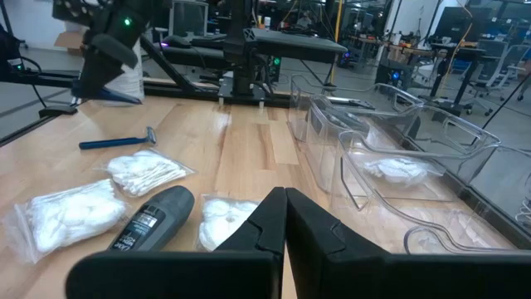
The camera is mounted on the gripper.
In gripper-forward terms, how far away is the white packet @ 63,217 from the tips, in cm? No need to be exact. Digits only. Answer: 13
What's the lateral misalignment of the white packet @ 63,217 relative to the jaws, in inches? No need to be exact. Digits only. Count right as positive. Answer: -8
